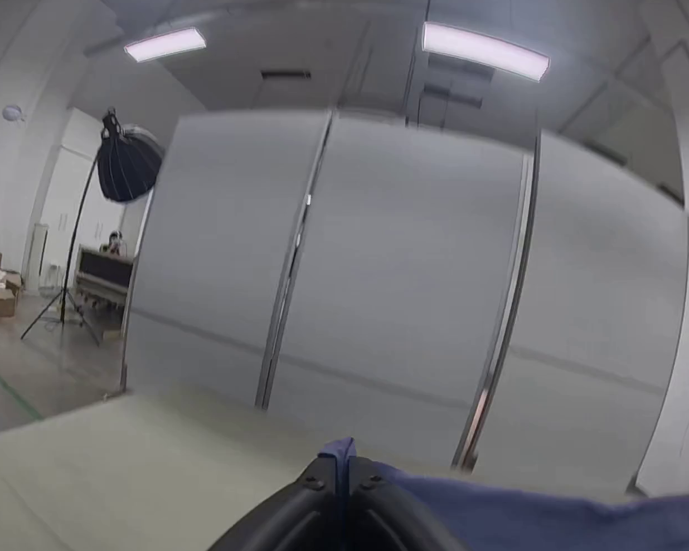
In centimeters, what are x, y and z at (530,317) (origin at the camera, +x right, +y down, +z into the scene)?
(84.9, 16.4, 127.4)

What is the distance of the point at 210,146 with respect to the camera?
1621 millimetres

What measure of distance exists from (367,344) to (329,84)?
7.07m

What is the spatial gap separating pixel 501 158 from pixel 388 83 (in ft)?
19.52

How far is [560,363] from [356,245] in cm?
111.6

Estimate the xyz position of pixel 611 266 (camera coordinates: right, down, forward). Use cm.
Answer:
(132.9, -10.5, 122.6)

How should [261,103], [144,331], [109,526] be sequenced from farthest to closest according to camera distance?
[261,103] > [144,331] > [109,526]

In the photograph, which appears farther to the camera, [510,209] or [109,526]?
[510,209]

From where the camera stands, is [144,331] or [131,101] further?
[131,101]

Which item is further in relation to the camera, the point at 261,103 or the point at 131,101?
the point at 261,103

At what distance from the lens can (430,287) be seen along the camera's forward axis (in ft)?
4.51

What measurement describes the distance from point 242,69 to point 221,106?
2.15 meters

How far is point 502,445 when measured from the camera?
1.22m

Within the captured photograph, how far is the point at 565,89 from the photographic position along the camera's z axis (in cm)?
432.4

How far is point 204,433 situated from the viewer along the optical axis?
776 mm

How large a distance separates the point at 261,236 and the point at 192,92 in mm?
8651

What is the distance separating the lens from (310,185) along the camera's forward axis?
150.1cm

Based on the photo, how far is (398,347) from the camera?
1.37 meters

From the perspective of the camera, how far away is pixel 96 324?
9.658 feet

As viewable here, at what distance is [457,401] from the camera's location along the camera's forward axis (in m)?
1.30

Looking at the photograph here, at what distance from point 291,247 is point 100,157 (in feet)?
8.63

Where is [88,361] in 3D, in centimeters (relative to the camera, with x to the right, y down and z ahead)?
(-208.6, 61.3, 194.9)

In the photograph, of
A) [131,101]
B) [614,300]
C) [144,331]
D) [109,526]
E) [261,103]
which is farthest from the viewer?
[261,103]
